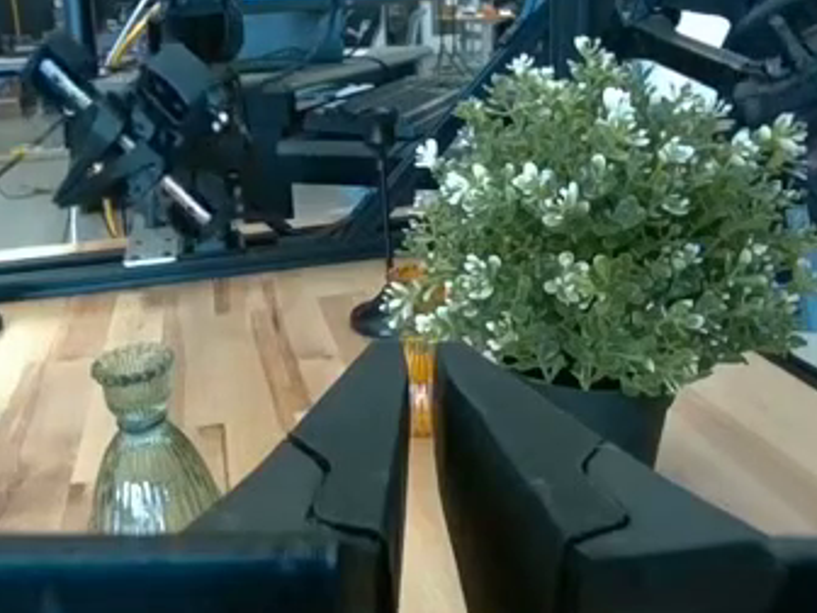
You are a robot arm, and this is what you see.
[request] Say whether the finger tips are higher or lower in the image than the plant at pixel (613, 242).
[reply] lower
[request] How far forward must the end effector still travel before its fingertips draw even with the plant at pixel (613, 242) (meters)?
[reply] 0.198 meters
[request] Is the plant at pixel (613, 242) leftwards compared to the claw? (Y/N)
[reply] N
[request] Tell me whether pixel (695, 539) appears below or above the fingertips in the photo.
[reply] below
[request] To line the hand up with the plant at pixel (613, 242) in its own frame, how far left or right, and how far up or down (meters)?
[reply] right: 0.095 meters, down: 0.054 meters
